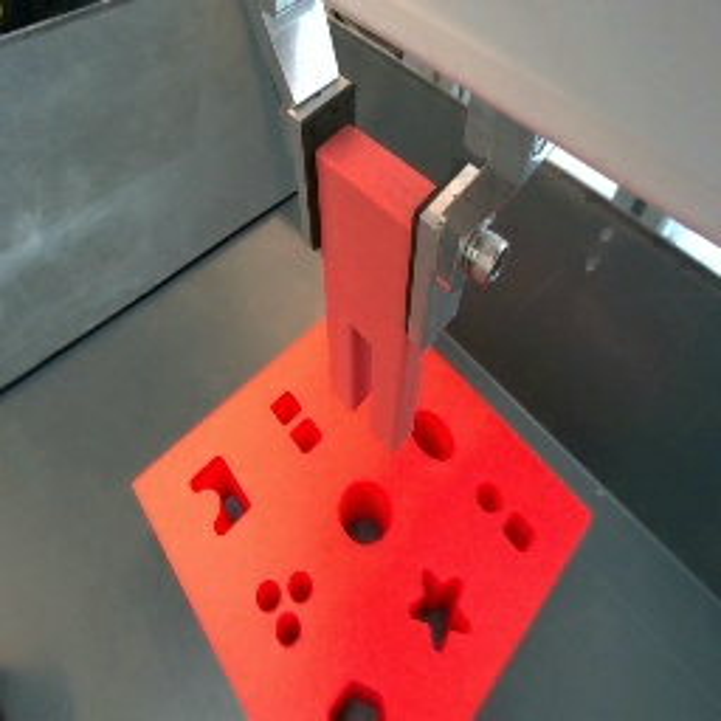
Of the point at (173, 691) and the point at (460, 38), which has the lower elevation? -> The point at (173, 691).
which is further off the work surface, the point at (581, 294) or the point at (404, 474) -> The point at (581, 294).
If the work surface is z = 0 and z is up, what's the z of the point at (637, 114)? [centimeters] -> 30 cm.
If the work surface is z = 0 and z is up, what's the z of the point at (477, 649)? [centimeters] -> 5 cm.
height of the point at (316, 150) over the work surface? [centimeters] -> 26 cm.
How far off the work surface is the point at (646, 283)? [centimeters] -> 12 cm.
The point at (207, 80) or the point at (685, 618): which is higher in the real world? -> The point at (207, 80).
